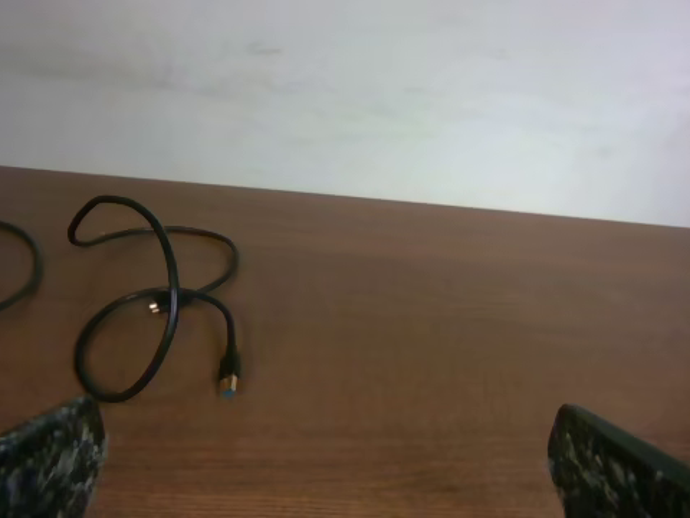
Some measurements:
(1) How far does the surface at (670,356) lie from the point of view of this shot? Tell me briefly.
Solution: Approximately 41.7 cm.
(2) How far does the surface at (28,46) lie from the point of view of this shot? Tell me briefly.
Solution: Approximately 51.8 cm.
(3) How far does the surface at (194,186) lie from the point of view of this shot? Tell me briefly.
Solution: Approximately 59.9 cm.
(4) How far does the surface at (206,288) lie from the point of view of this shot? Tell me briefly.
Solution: Approximately 41.1 cm.
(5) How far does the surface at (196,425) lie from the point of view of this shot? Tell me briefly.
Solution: Approximately 29.0 cm.
